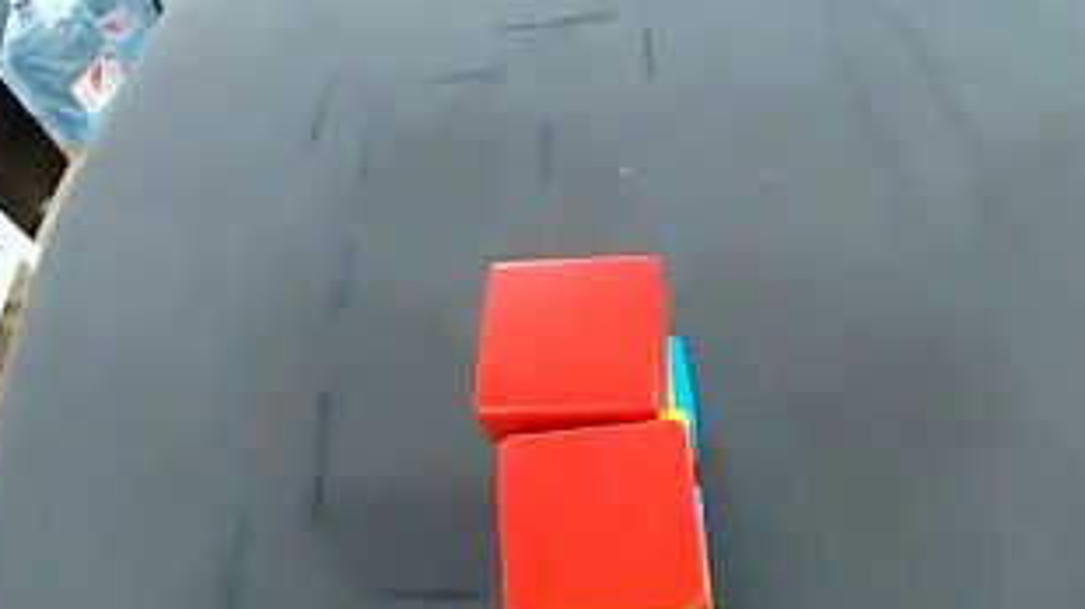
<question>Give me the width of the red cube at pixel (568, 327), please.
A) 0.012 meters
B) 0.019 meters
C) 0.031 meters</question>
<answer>C) 0.031 meters</answer>
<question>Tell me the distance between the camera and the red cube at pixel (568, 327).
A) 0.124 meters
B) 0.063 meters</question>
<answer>A) 0.124 meters</answer>
